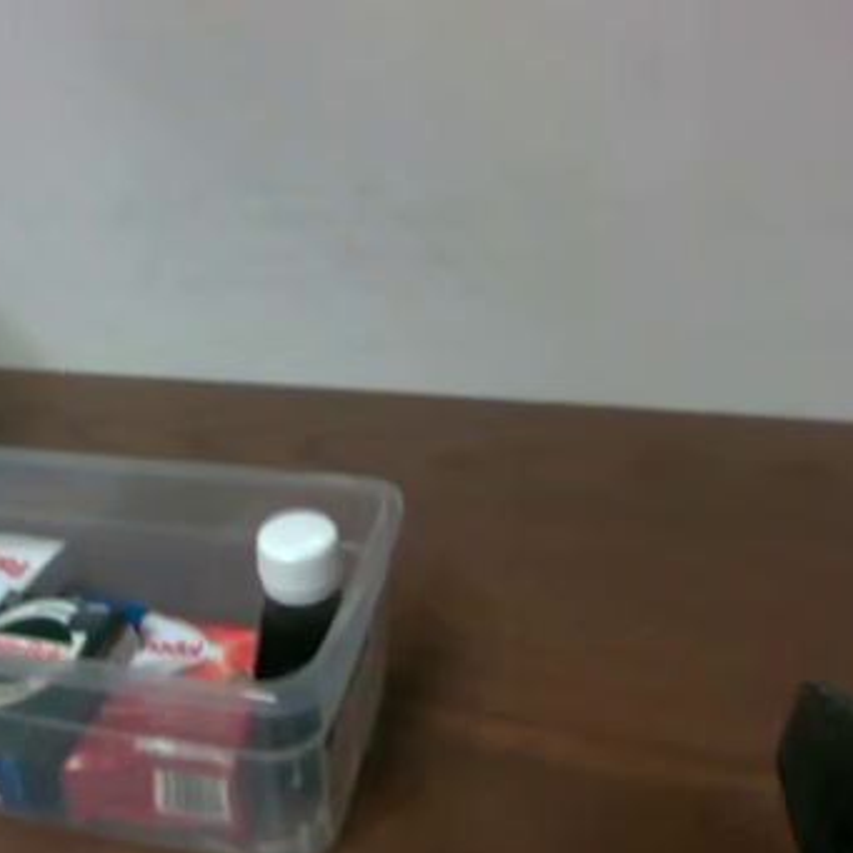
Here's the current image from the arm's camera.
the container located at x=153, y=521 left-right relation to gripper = left
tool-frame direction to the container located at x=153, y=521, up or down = down
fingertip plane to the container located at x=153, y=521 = 263 millimeters
